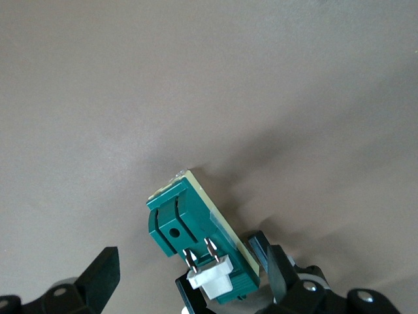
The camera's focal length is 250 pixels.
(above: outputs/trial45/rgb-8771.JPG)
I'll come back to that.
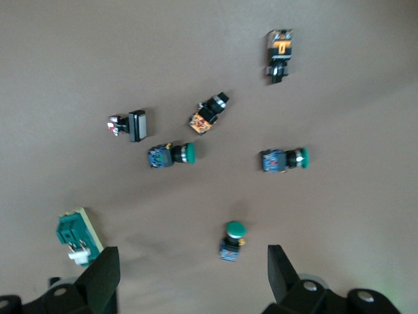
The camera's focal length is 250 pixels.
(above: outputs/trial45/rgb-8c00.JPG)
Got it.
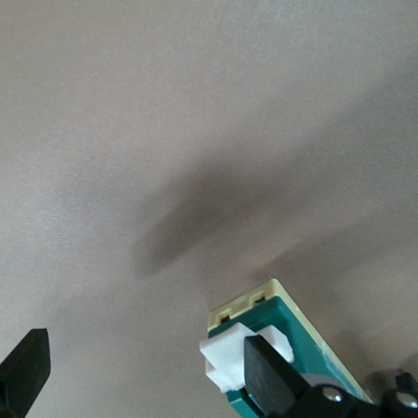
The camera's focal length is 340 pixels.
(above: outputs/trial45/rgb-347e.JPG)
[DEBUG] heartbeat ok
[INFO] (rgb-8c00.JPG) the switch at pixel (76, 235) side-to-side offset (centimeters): 24 to the left
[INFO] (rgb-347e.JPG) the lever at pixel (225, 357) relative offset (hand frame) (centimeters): 4 to the right / 0 down / 1 back
